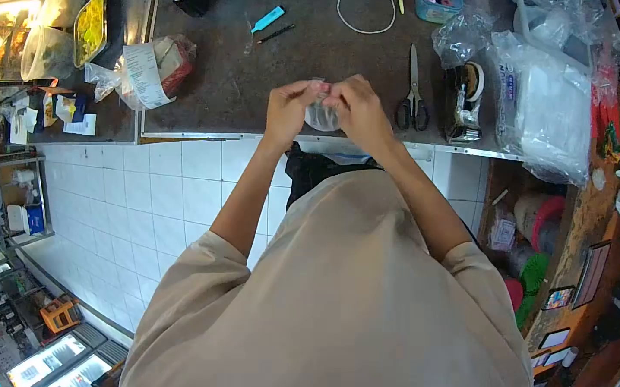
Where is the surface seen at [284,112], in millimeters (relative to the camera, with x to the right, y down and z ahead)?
(-36, -117, 370)

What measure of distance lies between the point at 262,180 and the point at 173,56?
442mm

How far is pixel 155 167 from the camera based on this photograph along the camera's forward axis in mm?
1552

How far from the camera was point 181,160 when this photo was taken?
1.49 meters

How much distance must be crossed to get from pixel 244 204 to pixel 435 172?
1205 millimetres

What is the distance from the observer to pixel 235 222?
0.37 metres

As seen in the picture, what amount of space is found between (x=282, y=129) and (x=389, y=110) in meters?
0.29

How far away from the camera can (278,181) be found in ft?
4.41

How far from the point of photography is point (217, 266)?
0.34 meters

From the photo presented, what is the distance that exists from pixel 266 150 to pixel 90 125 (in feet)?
2.55

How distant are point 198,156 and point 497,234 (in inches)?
68.17

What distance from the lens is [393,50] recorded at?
51.7 cm

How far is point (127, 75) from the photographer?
0.48 m

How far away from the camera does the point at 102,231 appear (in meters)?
1.76

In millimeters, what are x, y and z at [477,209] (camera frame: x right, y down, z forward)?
(964, 106, 1305)

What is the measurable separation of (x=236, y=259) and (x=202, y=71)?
493 mm

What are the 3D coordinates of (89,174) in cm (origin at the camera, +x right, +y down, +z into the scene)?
(-182.4, -12.0, 165.1)

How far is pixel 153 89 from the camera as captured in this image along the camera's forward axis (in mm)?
519
